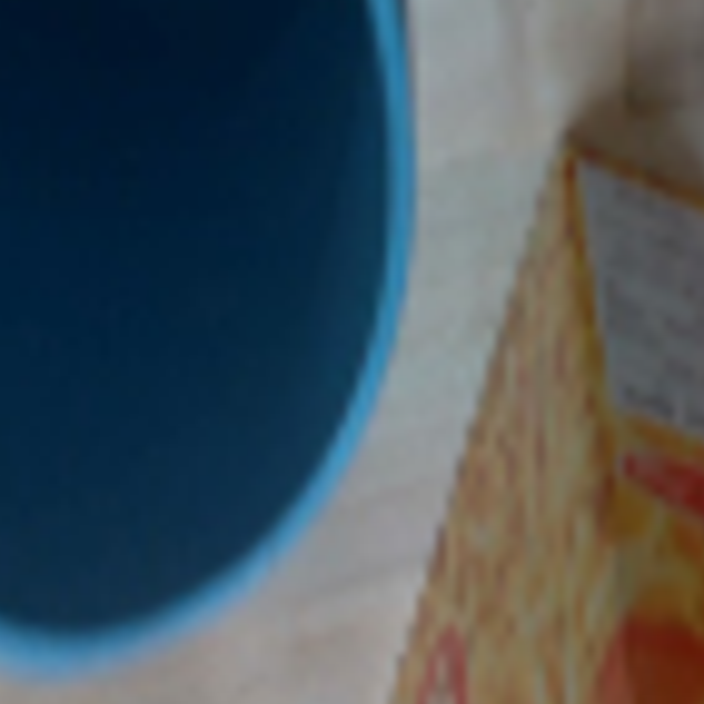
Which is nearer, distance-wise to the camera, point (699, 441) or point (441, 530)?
point (699, 441)

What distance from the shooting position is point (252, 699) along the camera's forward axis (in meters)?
0.268

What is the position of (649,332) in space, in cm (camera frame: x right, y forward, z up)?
(4.4, 18.0, 0.2)

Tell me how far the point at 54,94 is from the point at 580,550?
84mm

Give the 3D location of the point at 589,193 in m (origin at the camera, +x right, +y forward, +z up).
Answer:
(0.038, 0.195, 0.019)

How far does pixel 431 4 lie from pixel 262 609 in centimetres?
10.7

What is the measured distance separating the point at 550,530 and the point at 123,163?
7.2 cm

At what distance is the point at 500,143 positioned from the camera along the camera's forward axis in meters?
0.205

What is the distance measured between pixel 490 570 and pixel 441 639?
29mm

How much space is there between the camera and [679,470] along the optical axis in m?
0.165

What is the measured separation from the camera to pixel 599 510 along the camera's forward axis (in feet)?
0.525

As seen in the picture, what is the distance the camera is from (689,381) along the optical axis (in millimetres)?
177

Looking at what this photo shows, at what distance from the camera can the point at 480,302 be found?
8.66 inches

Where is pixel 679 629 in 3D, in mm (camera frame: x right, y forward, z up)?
(40, 149, -25)

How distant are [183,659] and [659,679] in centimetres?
14.1

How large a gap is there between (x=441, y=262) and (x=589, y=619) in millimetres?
71

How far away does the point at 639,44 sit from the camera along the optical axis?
0.644ft

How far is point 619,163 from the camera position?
8.07 inches

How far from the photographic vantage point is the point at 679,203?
0.667 ft

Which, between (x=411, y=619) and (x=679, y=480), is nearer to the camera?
(x=679, y=480)
